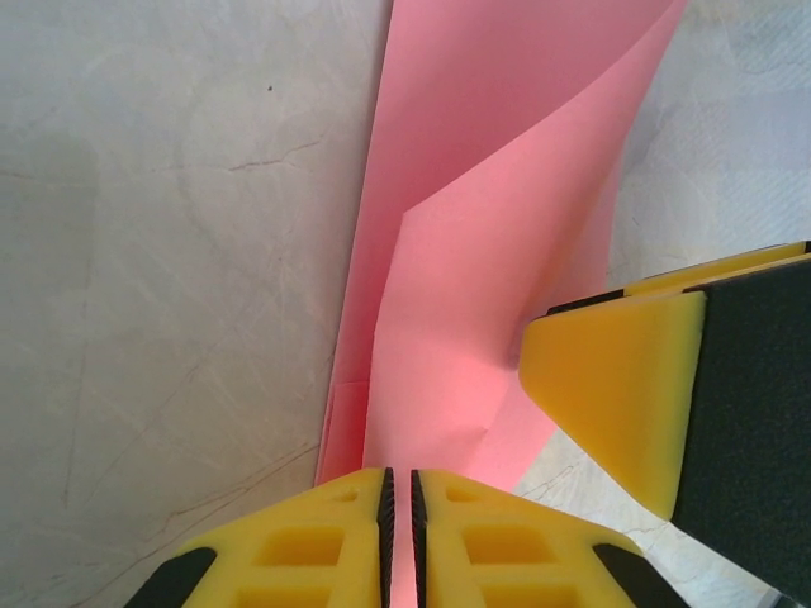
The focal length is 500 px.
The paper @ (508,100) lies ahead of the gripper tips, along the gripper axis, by 2 in.
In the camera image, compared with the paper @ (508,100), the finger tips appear lower.
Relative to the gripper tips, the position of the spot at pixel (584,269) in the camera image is higher.
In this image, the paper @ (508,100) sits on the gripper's right.
